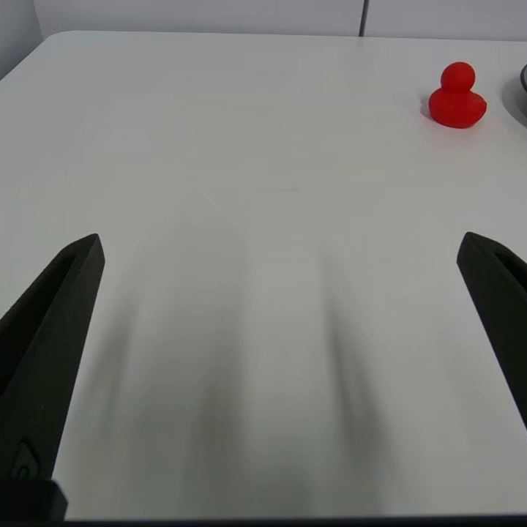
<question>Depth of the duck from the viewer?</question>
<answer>It's roughly 0.38 m from the lens.</answer>
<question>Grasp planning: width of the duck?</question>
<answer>Looks like 0.04 m.</answer>
